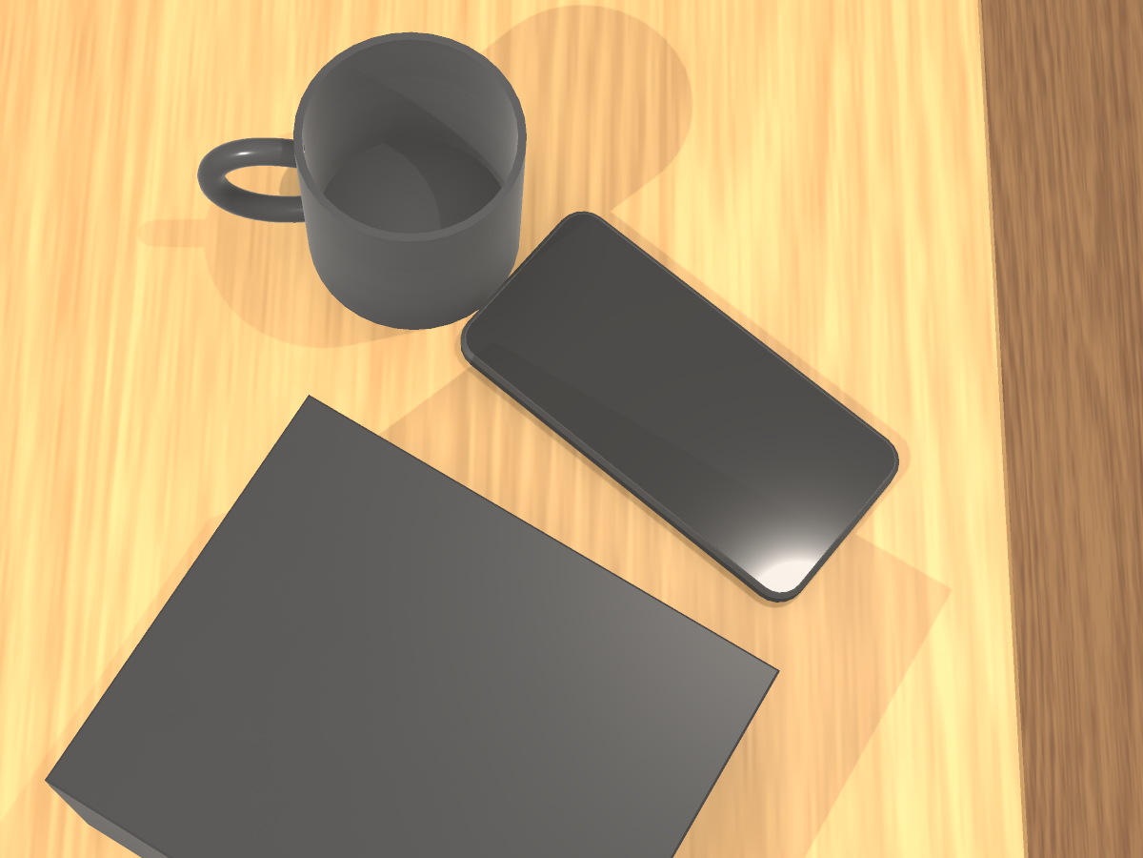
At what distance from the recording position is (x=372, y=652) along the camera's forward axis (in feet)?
2.244

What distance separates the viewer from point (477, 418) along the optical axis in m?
0.803

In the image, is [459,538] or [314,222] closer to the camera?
[459,538]

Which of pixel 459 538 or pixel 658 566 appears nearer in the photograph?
pixel 459 538

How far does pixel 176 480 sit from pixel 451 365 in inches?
4.32

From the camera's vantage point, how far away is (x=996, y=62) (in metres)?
1.916

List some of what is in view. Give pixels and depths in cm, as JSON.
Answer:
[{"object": "mug", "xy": [397, 171], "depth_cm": 83.1}]

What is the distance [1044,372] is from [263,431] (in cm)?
114.4

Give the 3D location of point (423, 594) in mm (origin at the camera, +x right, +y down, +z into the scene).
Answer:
(-47, 53, 691)

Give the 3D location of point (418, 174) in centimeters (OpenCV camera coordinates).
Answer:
(-5.9, -9.7, 83.1)

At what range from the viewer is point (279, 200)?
2.632 ft

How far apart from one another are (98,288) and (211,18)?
121 mm

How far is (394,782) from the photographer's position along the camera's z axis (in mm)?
671

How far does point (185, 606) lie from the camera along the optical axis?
686 millimetres

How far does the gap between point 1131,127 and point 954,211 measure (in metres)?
1.128

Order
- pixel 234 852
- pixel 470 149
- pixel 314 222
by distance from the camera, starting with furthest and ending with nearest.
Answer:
pixel 470 149 → pixel 314 222 → pixel 234 852

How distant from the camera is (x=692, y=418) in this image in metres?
0.799

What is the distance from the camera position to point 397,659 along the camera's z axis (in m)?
0.684
